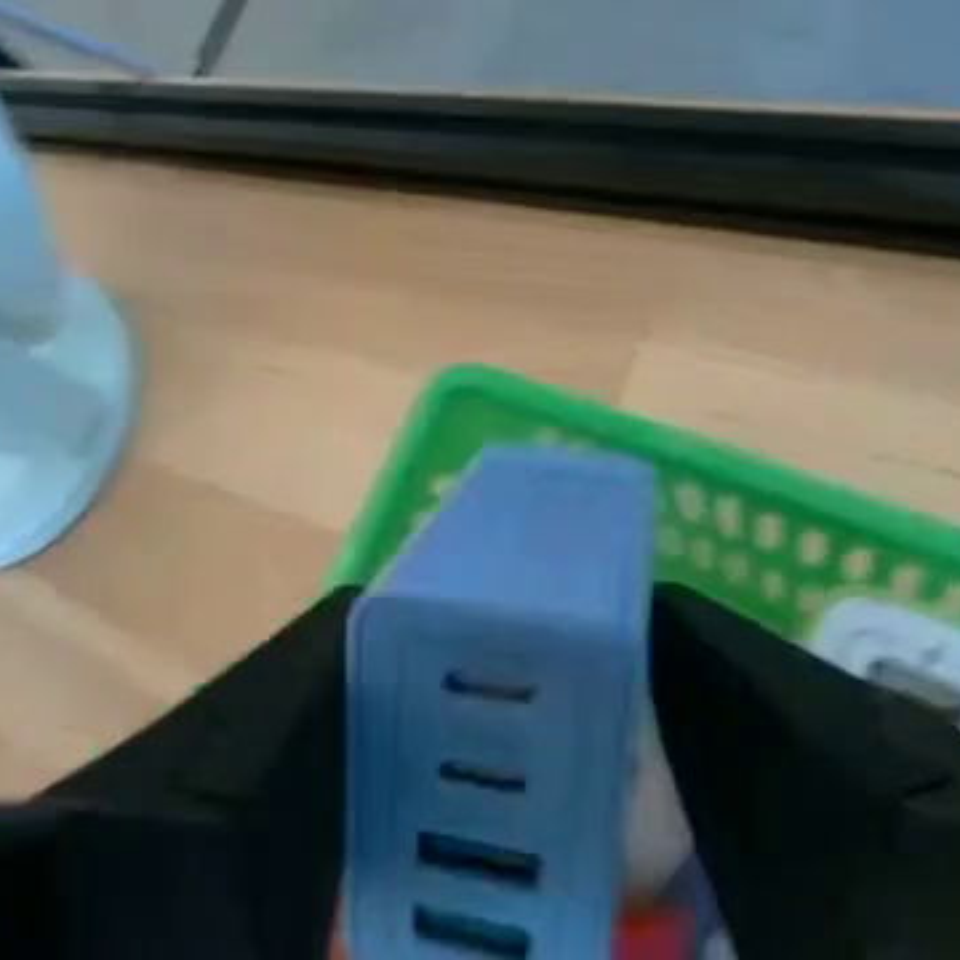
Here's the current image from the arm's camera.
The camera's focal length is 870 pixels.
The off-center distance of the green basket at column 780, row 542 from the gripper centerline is 1.7 inches right.
